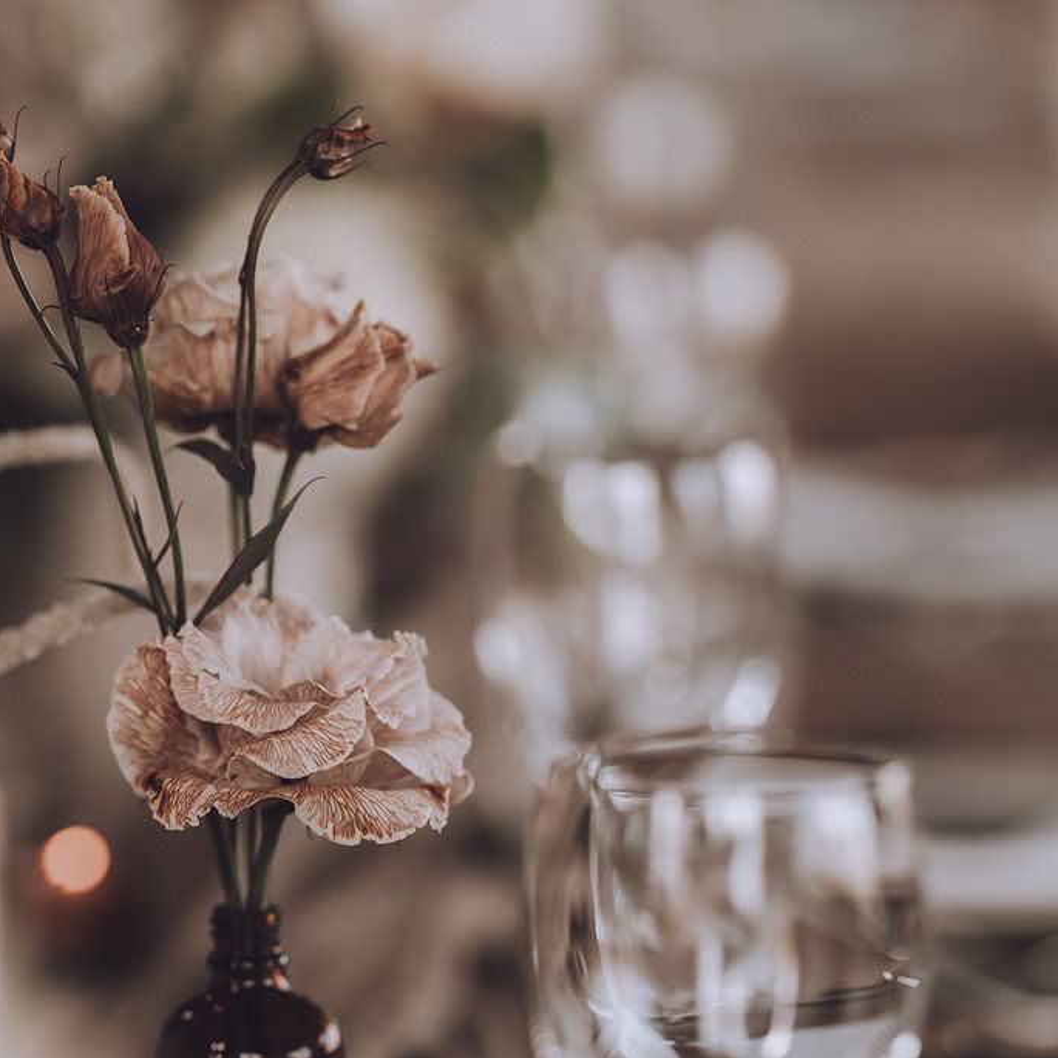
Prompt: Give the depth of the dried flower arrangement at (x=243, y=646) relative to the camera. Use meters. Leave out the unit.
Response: 0.458

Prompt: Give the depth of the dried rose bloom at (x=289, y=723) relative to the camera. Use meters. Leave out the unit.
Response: 0.435

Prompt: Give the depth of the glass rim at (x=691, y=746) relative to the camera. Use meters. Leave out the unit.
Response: 0.539

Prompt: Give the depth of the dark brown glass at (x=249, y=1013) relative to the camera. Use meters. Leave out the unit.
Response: 0.476

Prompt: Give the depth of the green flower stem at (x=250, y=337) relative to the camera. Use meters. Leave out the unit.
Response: 0.456

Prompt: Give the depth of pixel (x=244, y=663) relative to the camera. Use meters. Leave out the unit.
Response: 0.458

